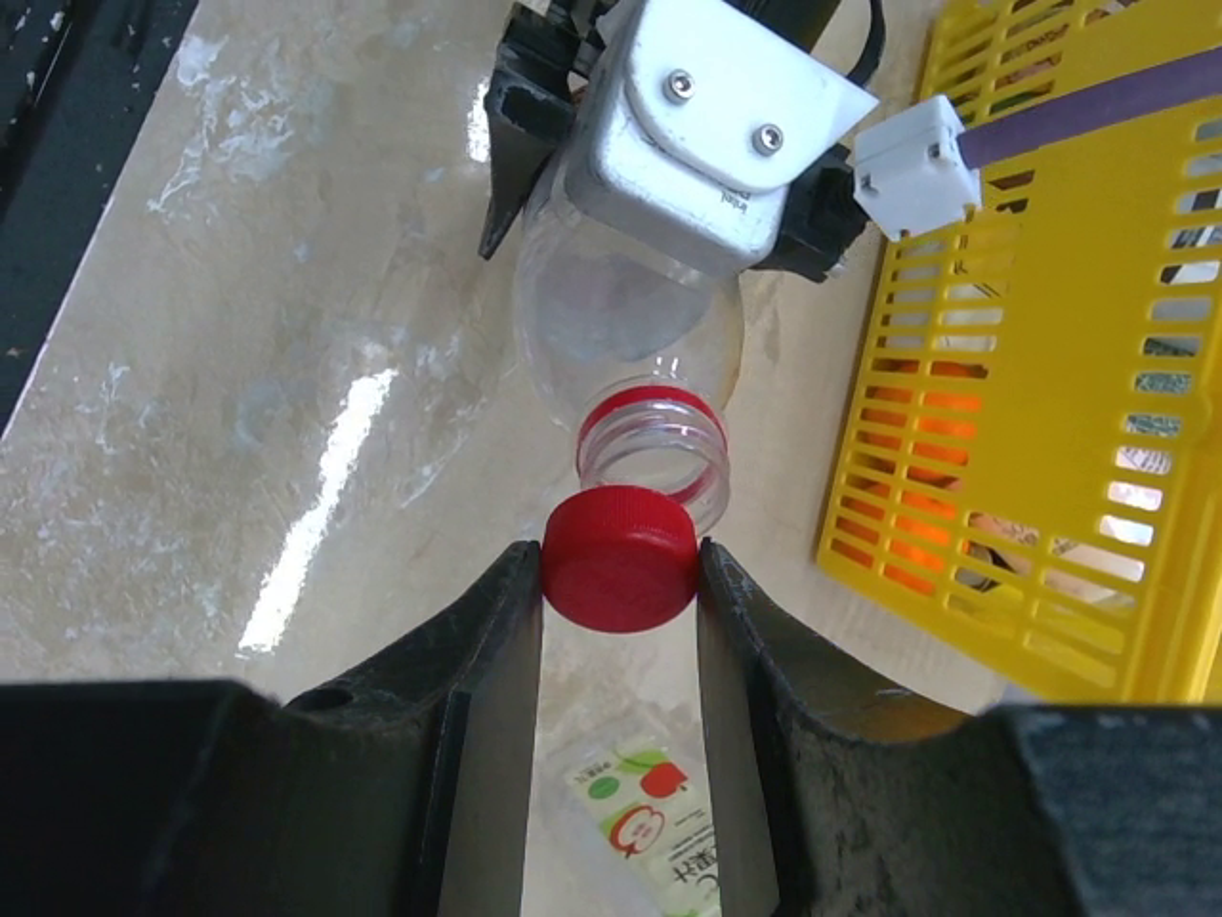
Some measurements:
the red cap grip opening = 0.029 m
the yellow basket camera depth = 0.363 m
